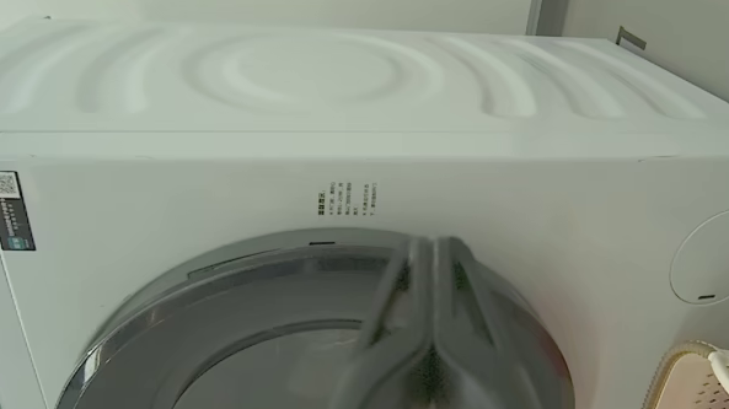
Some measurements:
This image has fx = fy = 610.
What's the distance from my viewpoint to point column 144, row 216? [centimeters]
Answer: 47.0 cm.
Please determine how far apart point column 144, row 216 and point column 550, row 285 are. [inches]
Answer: 13.1 in.
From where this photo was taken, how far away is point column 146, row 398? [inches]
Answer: 20.4 in.
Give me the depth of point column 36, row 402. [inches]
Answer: 21.0 in.
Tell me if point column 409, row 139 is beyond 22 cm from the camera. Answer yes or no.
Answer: Yes.
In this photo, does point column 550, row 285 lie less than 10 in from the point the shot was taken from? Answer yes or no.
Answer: No.
